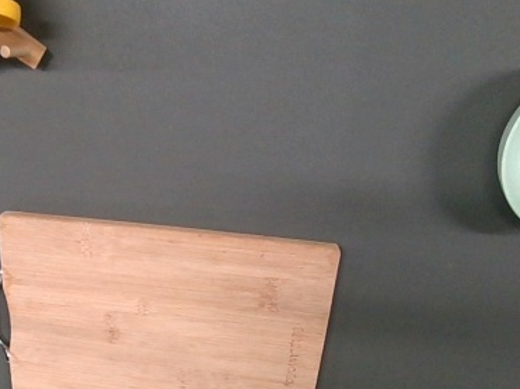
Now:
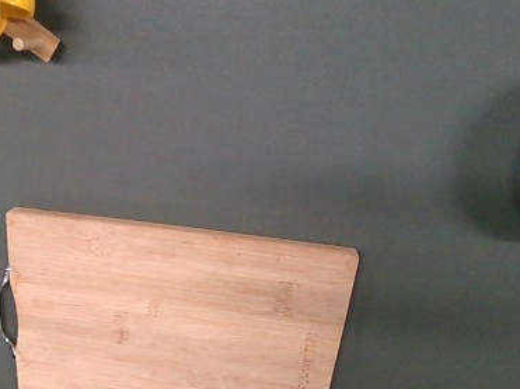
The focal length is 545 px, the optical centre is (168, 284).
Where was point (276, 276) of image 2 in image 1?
[261, 272]
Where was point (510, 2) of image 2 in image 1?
[475, 2]
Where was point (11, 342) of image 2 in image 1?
[5, 343]
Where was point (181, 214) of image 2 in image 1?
[167, 214]
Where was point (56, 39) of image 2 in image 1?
[43, 47]
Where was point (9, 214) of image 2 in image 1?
[0, 218]
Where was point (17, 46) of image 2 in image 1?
[4, 54]
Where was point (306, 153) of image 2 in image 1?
[286, 151]
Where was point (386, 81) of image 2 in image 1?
[360, 81]
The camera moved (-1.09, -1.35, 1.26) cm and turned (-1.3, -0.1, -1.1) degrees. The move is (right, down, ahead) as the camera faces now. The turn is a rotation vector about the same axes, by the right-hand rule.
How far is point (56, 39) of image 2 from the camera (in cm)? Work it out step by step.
Match in image 1: (43, 47)
Lens distortion: small
With the camera's turn undone = (43, 47) rotated by (1.3, 0.1, 1.1) degrees = (47, 30)
Shift in x = 47 - 56 = -9 px, too small to triangulate
Depth: about 45.3 cm
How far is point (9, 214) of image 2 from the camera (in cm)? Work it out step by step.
Match in image 1: (0, 218)
Lens distortion: small
With the camera's turn undone = (0, 218) rotated by (1.3, 0.1, 1.1) degrees = (2, 202)
Shift in y = 202 - 214 = -12 px
Pixels from centre = 202 - 284 = -82 px
Depth = (focal length * move down - pixels from centre * move ahead) / shift = (545 * (-1.35) - (-82) * 1.26) / (-12) = (-735.75 - (-103.32)) / (-12) = -632.43 / (-12) = 52.7 cm
